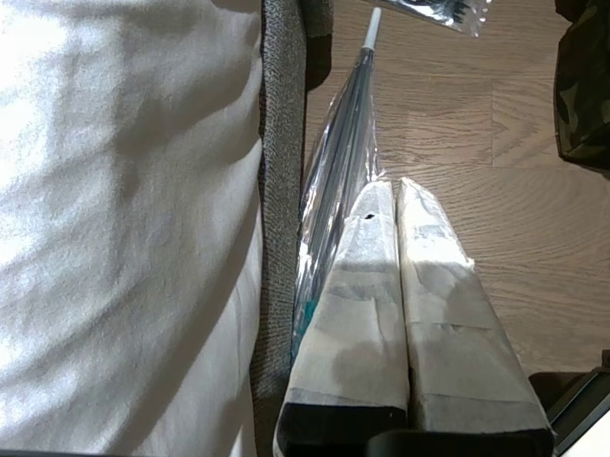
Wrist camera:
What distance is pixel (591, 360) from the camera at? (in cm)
63.5 cm

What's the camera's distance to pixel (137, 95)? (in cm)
18.4 cm

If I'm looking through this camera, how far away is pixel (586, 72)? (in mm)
600 mm

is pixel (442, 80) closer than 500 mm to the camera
Nope

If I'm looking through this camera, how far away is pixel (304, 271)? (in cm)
63.3 cm

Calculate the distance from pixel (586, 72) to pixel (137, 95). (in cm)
60.7 cm

